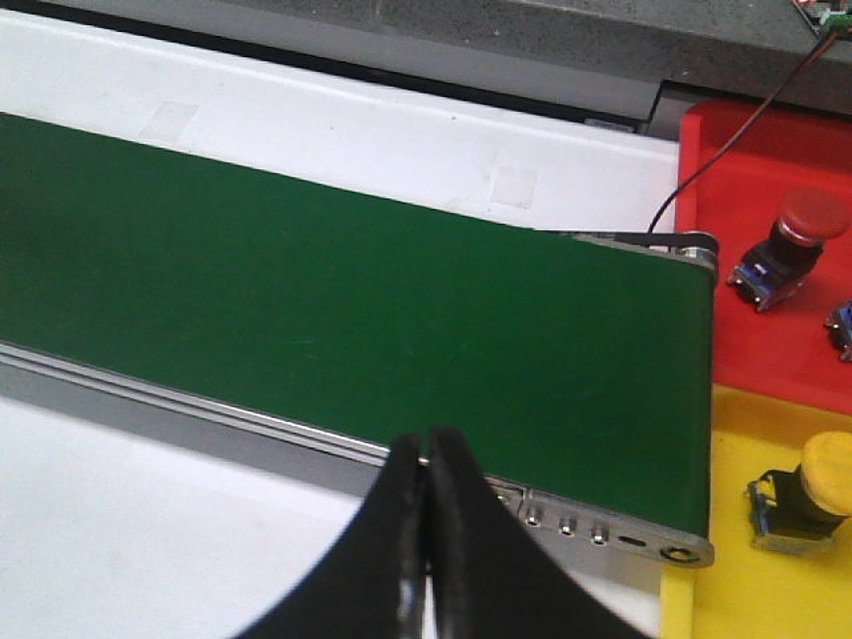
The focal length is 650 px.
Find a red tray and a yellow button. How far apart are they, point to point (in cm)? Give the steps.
Red tray: pixel (776, 353), depth ≈ 39.9 cm
Yellow button: pixel (827, 455), depth ≈ 28.2 cm
Gap across the image ≈ 5.4 cm
Depth gap = 39.9 − 28.2 = 11.7 cm
Distance = √(gap across the image² + depth gap²) = √(5.4² + 11.7²) = 12.9 cm
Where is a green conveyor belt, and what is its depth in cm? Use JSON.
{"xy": [353, 313], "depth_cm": 32.9}
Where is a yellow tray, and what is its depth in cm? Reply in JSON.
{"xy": [755, 593], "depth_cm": 32.0}
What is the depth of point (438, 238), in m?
0.36
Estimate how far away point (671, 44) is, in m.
0.45
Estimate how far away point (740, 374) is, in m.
0.36
